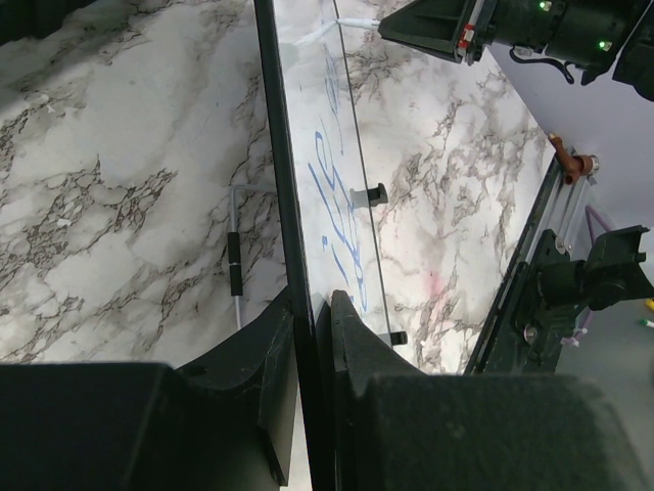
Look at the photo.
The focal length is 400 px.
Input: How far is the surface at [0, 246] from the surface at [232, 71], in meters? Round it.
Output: 0.24 m.
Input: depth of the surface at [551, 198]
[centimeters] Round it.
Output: 67 cm.
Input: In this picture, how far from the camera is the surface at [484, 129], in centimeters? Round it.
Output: 61 cm.
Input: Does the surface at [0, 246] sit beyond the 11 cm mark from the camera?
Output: Yes.
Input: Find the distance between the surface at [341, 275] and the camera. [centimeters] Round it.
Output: 18 cm.
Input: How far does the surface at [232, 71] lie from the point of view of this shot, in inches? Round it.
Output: 15 in.
